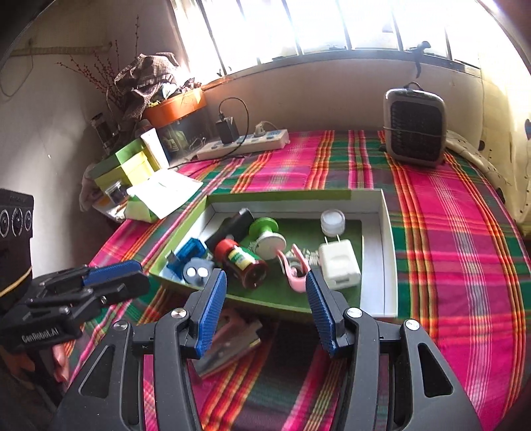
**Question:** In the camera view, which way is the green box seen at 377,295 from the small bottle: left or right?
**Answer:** right

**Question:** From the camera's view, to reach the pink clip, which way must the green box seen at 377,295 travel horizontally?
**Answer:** left

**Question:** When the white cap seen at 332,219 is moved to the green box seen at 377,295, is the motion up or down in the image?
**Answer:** down

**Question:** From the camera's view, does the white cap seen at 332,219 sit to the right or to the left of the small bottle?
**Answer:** right

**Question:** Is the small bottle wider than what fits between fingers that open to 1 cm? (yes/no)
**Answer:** yes

